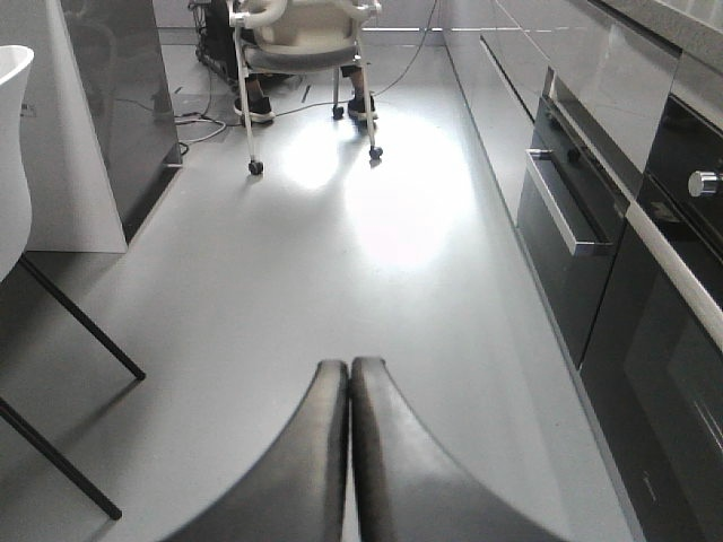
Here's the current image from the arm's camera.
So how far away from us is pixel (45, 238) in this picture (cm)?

Maybe 178.8 centimetres.

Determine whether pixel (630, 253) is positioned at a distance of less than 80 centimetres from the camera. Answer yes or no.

No

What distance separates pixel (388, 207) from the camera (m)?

I'd say 2.021 metres.

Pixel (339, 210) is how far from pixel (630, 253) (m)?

The distance is about 1.172 metres.

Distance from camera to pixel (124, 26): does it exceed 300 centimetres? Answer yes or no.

No

